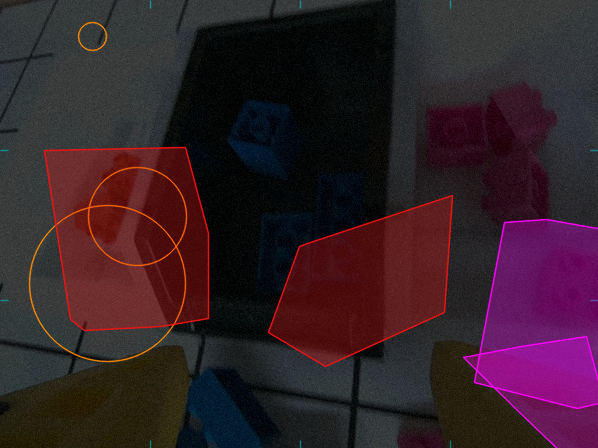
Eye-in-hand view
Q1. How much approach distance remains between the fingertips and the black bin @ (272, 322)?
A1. 7.9 cm

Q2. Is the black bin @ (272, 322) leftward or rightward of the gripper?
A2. Left

